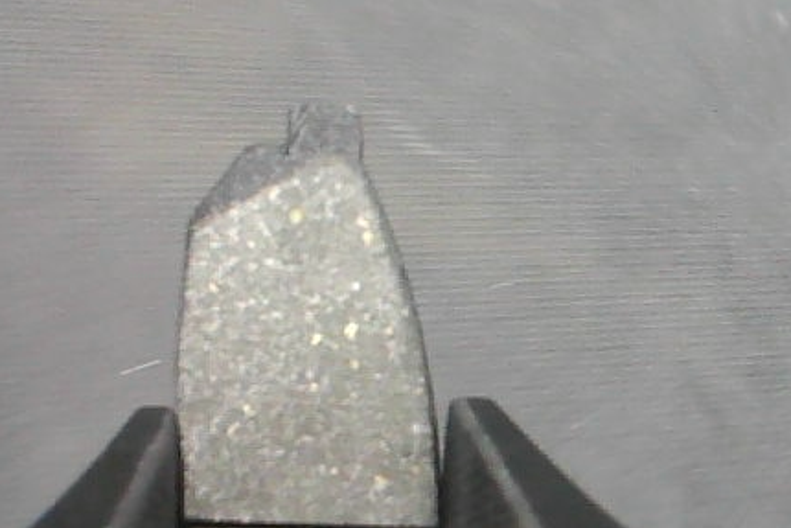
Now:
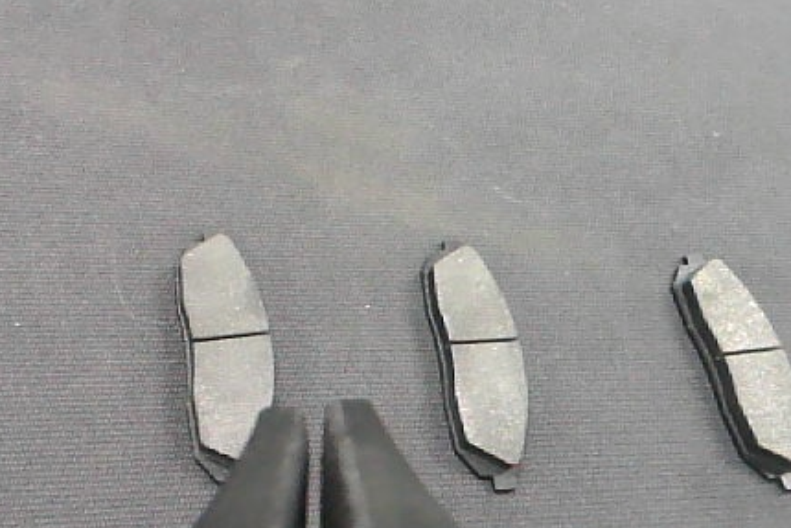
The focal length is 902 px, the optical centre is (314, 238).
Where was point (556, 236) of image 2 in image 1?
[493, 216]
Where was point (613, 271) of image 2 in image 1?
[581, 277]
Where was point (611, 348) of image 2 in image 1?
[561, 418]
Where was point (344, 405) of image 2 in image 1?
moved
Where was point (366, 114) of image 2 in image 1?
out of view
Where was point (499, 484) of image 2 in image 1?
out of view
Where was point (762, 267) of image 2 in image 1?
out of view
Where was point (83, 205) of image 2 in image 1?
out of view
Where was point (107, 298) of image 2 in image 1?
out of view
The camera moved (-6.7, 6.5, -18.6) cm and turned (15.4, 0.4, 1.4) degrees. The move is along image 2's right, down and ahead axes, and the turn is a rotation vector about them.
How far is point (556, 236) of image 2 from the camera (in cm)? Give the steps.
Match in image 1: (493, 216)
Lens distortion: small
Corrected for the turn = (493, 216) rotated by (-15.4, -0.4, -1.4) degrees = (494, 458)
Parallax in y = 458 - 236 = 222 px
Pixels from centre = 458 - 238 = 220 px
Depth = (focal length * move down - pixels from centre * move ahead) / parallax = (902 * 6.5 - 220 * (-18.6)) / 222 = (5863 - (-4092)) / 222 = 9955 / 222 = 44.8 cm
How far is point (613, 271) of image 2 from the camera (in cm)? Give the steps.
Match in image 1: (581, 277)
Lens distortion: small
Corrected for the turn = (581, 277) rotated by (-15.4, -0.4, -1.4) degrees = (591, 522)
Parallax in y = 522 - 271 = 251 px
Pixels from centre = 522 - 238 = 284 px
Depth = (focal length * move down - pixels from centre * move ahead) / parallax = (902 * 6.5 - 284 * (-18.6)) / 251 = (5863 - (-5282.4)) / 251 = 11145.4 / 251 = 44.4 cm
